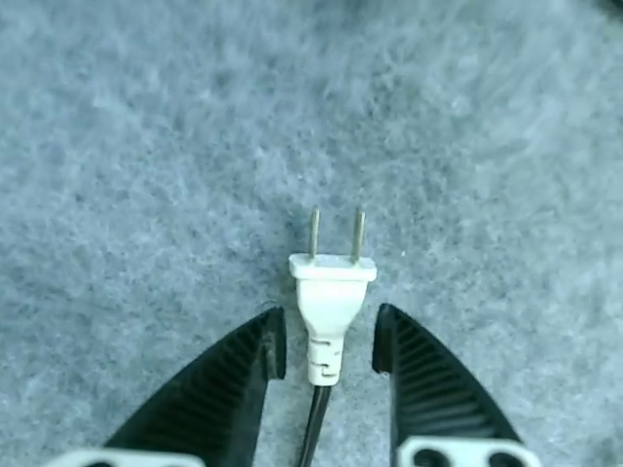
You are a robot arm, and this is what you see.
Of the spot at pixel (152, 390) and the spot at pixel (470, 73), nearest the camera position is the spot at pixel (470, 73).
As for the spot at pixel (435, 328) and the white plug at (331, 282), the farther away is the spot at pixel (435, 328).
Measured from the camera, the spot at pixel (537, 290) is 13.5cm away.
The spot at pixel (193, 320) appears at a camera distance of 13.2cm.
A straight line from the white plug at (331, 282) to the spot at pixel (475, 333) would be 5.5cm long.
